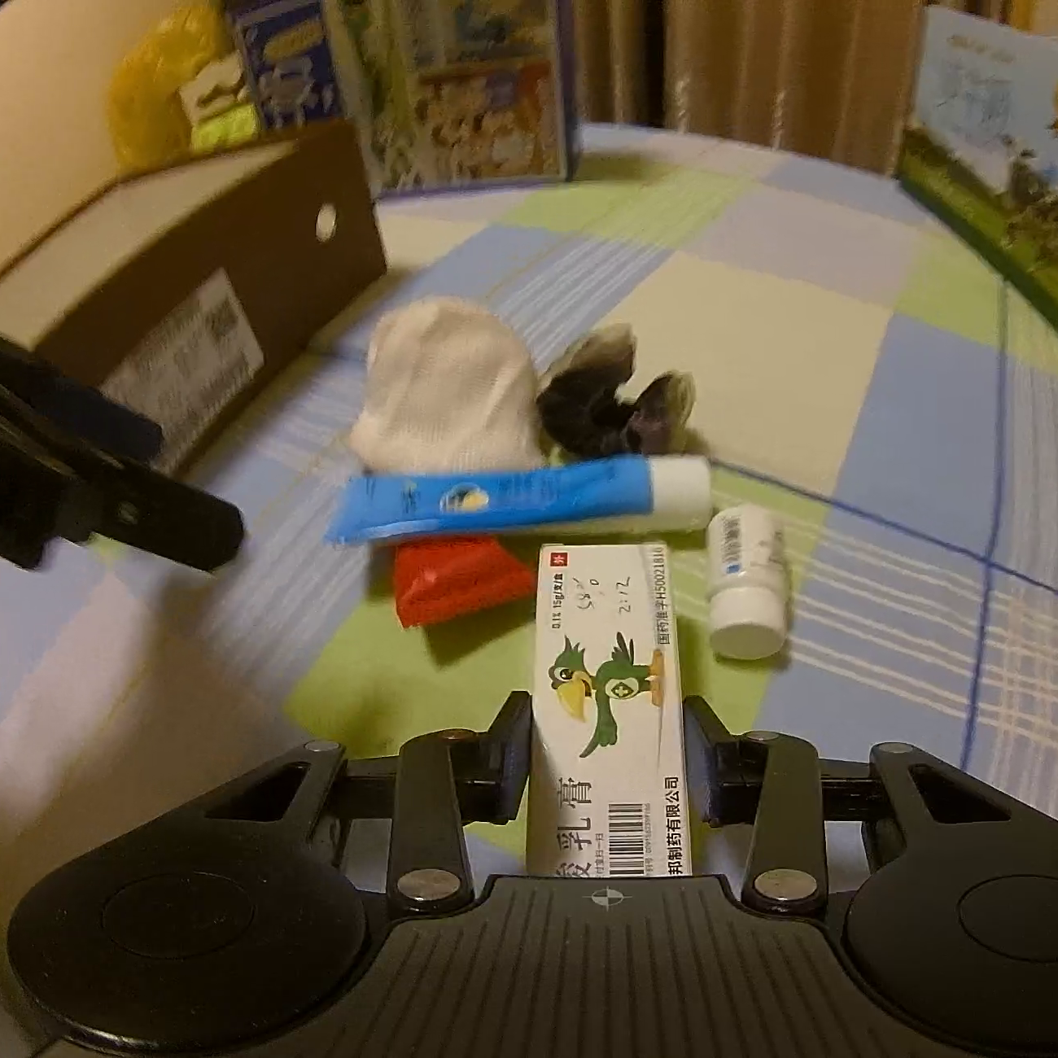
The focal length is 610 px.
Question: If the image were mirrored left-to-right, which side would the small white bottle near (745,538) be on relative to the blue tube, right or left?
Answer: left

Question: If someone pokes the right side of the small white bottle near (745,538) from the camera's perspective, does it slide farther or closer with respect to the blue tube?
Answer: closer

